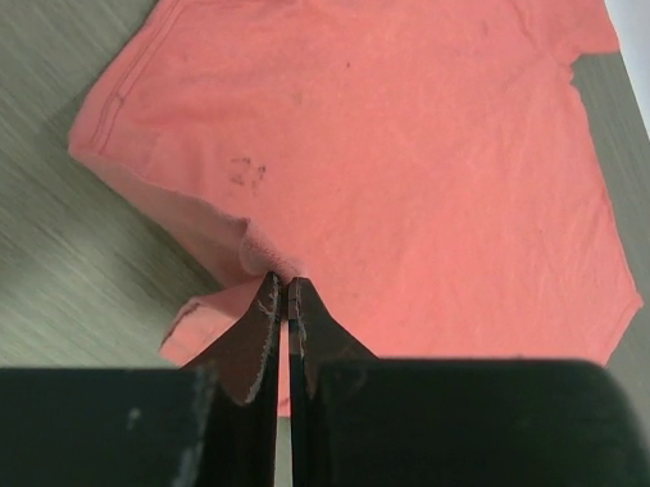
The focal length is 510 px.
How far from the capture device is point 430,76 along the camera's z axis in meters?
0.431

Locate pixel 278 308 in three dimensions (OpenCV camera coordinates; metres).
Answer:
(-0.011, 0.015, 0.116)

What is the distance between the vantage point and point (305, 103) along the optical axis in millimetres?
367

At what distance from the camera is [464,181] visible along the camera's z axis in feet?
1.560

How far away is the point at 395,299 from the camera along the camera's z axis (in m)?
0.446

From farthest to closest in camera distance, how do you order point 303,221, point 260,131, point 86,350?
point 303,221 → point 260,131 → point 86,350

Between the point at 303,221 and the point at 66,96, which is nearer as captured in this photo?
the point at 66,96

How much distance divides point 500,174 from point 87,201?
382 millimetres

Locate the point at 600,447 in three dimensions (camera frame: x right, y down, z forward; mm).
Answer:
(17, 13, 32)

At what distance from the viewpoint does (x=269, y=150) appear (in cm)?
35.7

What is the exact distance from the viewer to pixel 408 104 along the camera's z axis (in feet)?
1.387

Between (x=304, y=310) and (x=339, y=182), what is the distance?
0.290m

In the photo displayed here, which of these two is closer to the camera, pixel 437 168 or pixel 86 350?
pixel 86 350

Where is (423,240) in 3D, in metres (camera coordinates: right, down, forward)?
(0.088, -0.003, 0.455)

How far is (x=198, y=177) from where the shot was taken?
1.063 ft

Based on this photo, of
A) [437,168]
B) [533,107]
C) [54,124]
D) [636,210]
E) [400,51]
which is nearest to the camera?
[54,124]

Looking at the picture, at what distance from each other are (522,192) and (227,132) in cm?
33.2

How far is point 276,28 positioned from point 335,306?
0.215m

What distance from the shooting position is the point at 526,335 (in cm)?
56.6

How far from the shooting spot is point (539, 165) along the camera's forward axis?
21.14 inches

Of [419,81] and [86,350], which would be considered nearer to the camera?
[86,350]

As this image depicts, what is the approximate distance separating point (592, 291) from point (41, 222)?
0.611 meters

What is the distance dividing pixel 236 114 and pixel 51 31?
0.119 metres
